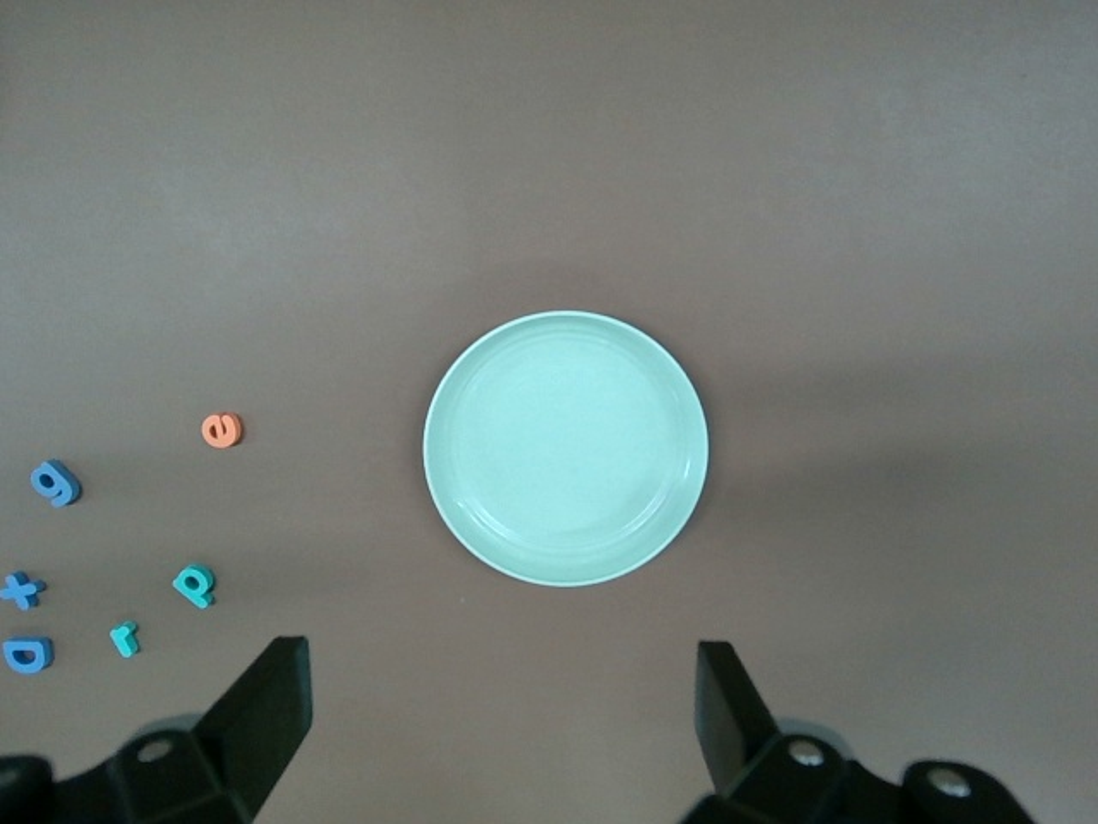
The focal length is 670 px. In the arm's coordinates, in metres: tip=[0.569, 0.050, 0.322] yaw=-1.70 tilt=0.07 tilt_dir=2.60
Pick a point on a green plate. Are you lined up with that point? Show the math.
Green plate: at (567, 442)
Where the gripper would land: (545, 418)
Offset right in the image ≈ 0.015 m
Offset up in the image ≈ -0.018 m
Image right, in the arm's axes = (cos(yaw), sin(yaw)) = (cos(-1.70), sin(-1.70)) = (-0.129, -0.992)
Image up, in the arm's axes = (-sin(yaw), cos(yaw)) = (0.992, -0.129)
Move = offset right × image right + offset up × image up = 0.015 × (-0.129, -0.992) + (-0.018) × (0.992, -0.129) = (-0.020, -0.013) m
Target = tip + move = (0.569, 0.050) + (-0.020, -0.013) = (0.549, 0.037) m
Length of the move = √((-0.020)² + (-0.013)²) = 0.024 m
Lined up (within 0.02 m)? 0.024 ≥ 0.02, so no
